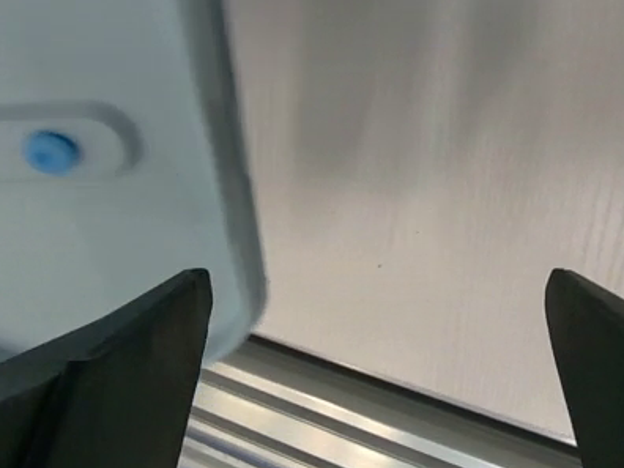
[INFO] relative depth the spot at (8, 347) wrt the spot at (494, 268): -1.8 in
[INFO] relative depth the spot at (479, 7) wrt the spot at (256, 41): -1.9 in
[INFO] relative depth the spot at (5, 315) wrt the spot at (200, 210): 1.4 in
